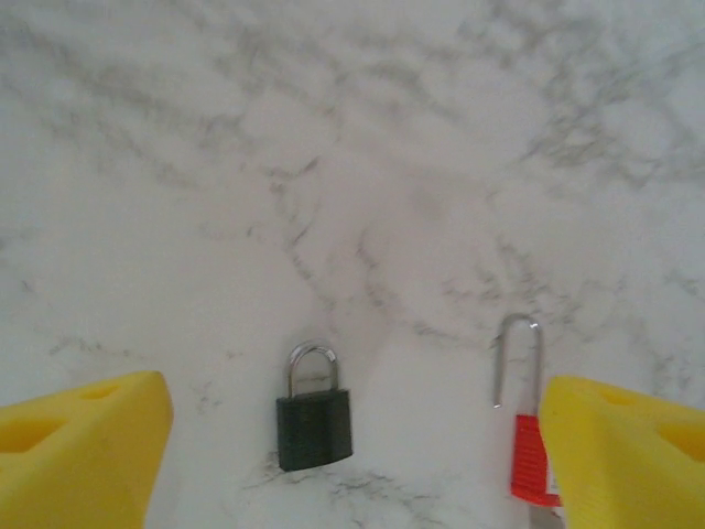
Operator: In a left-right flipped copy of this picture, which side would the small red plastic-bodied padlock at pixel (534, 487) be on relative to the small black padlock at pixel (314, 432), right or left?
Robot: Left
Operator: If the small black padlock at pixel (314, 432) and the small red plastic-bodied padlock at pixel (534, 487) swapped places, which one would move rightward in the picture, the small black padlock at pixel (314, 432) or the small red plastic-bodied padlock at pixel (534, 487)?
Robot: The small black padlock
